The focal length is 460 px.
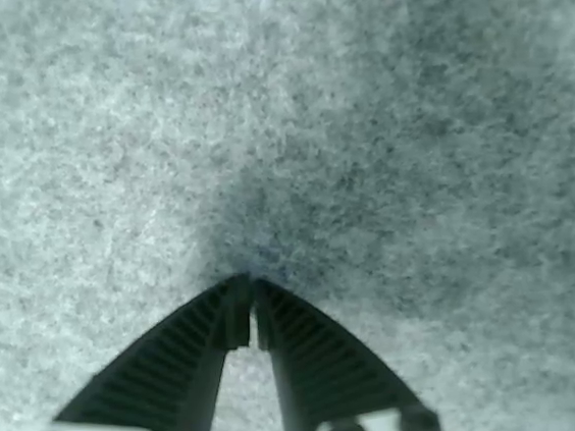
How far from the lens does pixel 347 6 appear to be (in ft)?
0.303

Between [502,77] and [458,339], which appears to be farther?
[458,339]

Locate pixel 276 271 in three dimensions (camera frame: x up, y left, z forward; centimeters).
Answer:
(-1.4, 0.3, 11.4)

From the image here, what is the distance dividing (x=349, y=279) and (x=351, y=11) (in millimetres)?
61

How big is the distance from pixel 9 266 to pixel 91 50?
0.188ft

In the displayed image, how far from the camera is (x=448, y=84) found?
98mm

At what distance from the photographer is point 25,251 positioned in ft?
0.363

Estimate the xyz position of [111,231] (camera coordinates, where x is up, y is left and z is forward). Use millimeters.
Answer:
(-4, 42, 109)

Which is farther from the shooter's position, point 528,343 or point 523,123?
point 528,343

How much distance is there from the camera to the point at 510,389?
12.8 cm

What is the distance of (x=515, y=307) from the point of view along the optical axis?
119mm

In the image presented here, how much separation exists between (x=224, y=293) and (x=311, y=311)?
21 mm

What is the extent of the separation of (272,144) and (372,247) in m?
0.035

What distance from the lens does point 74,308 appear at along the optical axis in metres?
0.117

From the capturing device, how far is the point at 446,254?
0.370ft

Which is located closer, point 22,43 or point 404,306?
point 22,43

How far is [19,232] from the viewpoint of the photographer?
0.357 feet

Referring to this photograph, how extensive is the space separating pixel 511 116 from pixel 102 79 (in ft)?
0.289

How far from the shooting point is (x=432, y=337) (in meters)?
0.121

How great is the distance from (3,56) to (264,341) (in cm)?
8.4

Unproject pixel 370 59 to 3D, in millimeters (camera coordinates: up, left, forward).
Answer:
(32, -17, 96)
